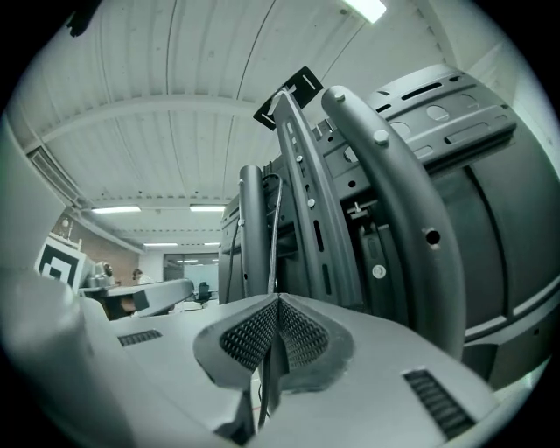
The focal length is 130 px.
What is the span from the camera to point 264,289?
17.7cm

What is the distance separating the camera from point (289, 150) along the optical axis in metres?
0.233

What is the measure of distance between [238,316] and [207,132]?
5.967 ft

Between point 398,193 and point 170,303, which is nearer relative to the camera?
point 398,193

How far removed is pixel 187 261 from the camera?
14.882 feet

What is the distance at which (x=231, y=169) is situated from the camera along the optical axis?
182.9 centimetres

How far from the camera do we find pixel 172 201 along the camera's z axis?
208.0cm

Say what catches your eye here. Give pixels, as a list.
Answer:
- thin black cable [274, 238]

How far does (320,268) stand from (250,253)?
0.102 meters

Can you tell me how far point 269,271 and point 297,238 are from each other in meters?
0.065

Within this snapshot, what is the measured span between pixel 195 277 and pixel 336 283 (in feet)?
18.903

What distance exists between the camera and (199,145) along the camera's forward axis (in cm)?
133.0

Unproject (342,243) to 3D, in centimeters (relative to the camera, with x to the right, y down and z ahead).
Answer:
(6.9, 1.6, 14.5)

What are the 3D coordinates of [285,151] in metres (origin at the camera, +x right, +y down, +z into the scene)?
(0.006, -0.151, 0.239)

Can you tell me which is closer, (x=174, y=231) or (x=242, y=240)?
(x=242, y=240)

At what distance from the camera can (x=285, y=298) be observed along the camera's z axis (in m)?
0.096

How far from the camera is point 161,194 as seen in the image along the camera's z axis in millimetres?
1899

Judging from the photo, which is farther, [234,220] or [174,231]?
[174,231]
